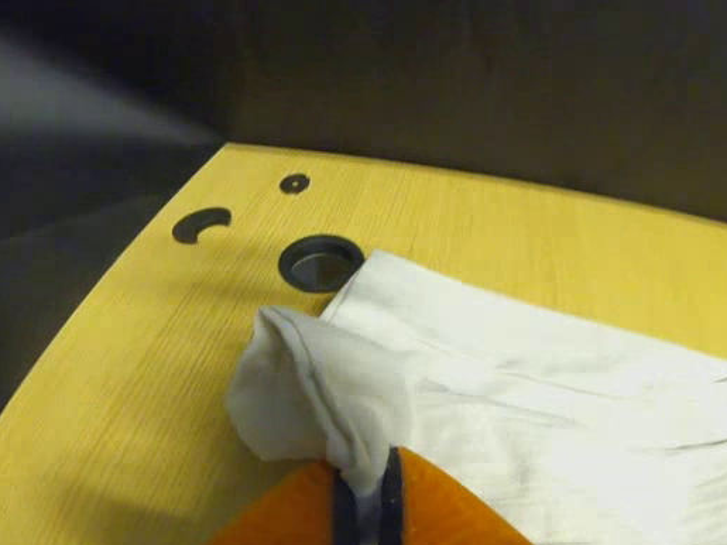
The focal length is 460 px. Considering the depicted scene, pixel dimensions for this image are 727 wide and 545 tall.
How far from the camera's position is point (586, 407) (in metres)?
0.189

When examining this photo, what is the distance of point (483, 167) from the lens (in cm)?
32.0

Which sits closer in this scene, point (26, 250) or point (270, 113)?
point (270, 113)

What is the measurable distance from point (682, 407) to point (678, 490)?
0.053m

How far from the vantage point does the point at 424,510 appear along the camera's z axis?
3.97 inches

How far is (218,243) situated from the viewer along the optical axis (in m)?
0.286

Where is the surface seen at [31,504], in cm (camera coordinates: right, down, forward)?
(-15.6, 12.6, 14.1)

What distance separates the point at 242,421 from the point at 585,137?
27.3cm

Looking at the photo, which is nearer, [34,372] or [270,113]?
[34,372]

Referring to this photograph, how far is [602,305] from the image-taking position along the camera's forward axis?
252 millimetres

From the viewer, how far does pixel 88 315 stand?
235 mm

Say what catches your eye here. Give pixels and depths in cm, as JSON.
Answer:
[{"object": "wooden table", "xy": [89, 446], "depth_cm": 17.1}, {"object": "white trousers", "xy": [597, 431], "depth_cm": 17.9}]

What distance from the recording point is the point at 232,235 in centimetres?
29.3

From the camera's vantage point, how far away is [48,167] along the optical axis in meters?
0.320

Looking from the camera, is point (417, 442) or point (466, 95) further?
point (466, 95)

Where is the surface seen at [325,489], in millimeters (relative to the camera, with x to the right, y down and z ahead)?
(-11, 68, 112)

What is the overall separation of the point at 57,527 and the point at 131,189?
327 mm

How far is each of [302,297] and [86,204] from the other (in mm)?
267
